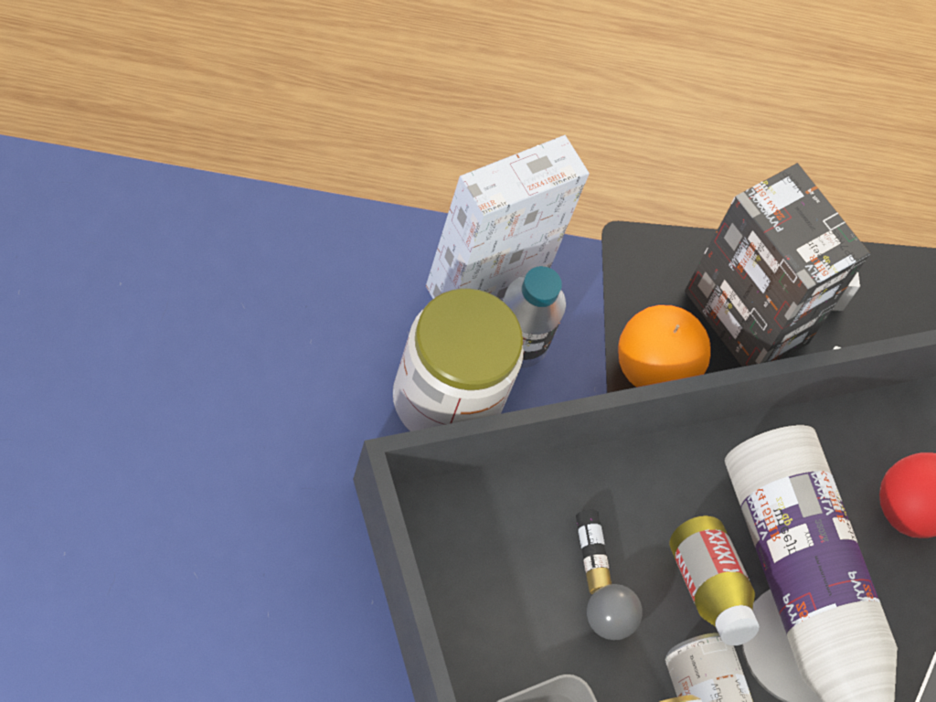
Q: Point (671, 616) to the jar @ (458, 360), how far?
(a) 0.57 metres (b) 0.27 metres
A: (b) 0.27 metres
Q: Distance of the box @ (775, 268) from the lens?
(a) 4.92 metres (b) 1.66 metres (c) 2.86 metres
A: (b) 1.66 metres
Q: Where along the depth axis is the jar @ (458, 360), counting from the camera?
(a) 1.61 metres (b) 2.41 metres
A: (a) 1.61 metres
